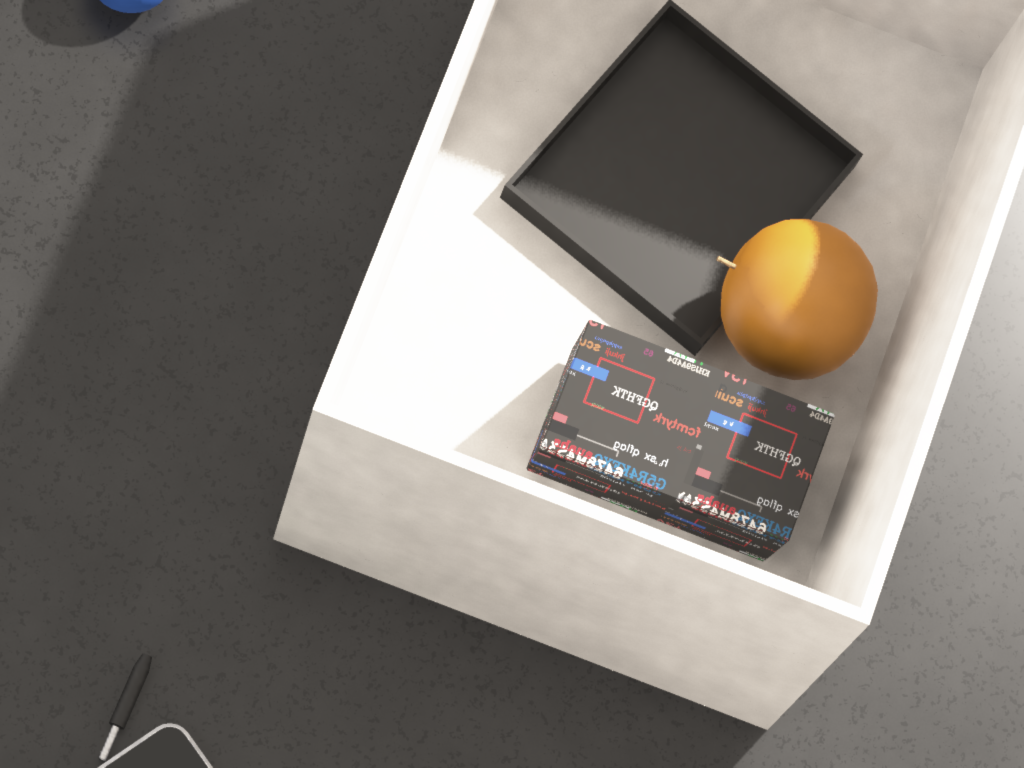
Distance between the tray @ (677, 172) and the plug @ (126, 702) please Somewhere around 0.39 meters.
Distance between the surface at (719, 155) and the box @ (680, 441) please Somewhere around 0.19 meters.
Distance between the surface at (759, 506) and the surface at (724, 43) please Somewhere around 0.27 meters.
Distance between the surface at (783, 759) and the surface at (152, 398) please Somewhere around 0.36 meters.
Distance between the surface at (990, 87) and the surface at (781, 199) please Somewhere around 0.12 meters.
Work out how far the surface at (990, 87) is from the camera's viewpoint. 1.92 meters or so.
